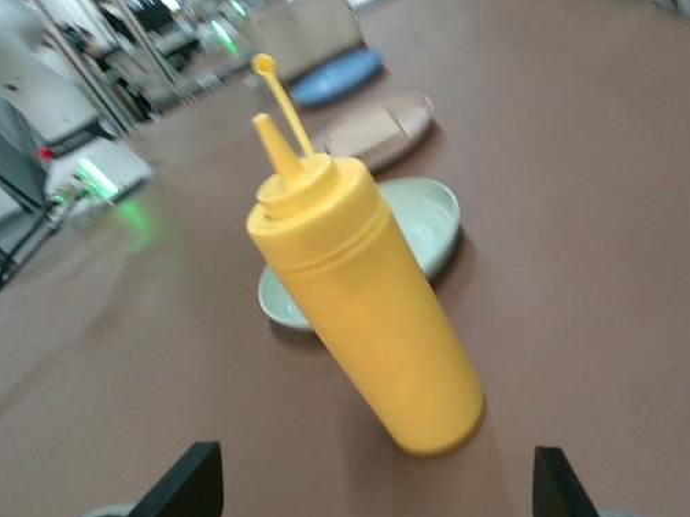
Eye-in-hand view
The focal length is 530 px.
The beige plate located at column 376, row 135 is offset from the blue plate located at column 346, row 73, in the camera's directions, by 8.3cm to the right, 19.8cm down and 32.3cm back.
toward the blue plate located at column 346, row 73, the camera-relative depth direction for the yellow squeeze bottle located at column 324, row 228: farther
Vertical direction in the photo, the beige plate located at column 376, row 135 to the yellow squeeze bottle located at column 324, row 228: down.
Vertical direction of the nozzle located at column 281, row 155 from the blue plate located at column 346, row 73 in the frame: down
Against the nozzle located at column 281, row 155, in depth from the camera, the blue plate located at column 346, row 73 is farther.
